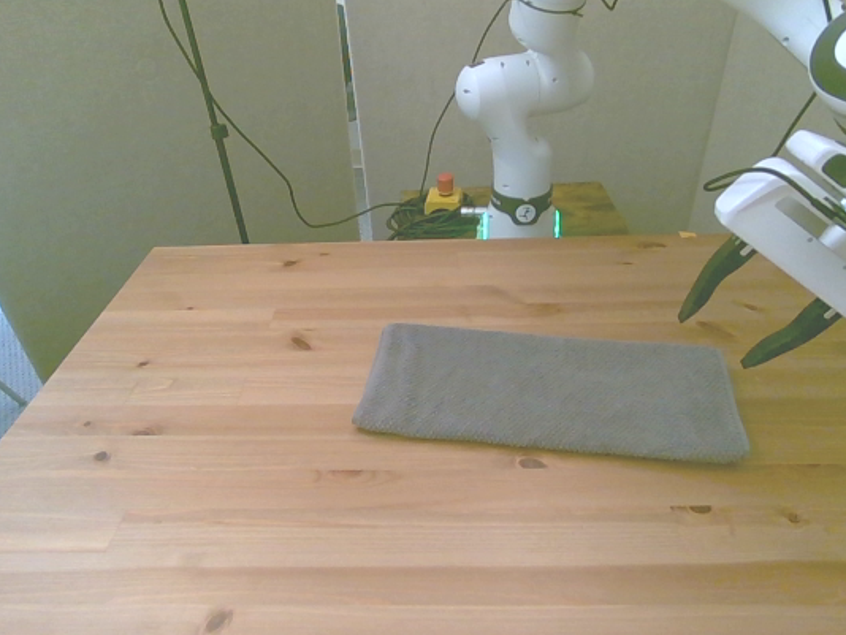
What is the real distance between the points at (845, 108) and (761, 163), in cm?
8.5
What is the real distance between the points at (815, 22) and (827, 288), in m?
0.29
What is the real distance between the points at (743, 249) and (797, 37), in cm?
26.8
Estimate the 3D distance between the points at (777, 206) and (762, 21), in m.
0.27
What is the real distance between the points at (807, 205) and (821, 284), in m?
0.08
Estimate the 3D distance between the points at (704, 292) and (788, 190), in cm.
11.7
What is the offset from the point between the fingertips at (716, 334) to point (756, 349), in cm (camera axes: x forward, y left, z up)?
0.0, -4.0, -1.5
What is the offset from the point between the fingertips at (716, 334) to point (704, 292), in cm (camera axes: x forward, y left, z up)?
-3.0, 2.6, 4.4
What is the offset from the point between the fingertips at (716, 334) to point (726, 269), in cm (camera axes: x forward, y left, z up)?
-4.3, 1.1, 6.5
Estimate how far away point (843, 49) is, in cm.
52.2
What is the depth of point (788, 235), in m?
0.55
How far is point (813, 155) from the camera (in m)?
0.51
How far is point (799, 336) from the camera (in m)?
0.60
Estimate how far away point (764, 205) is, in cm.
54.2
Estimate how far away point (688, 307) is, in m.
0.61
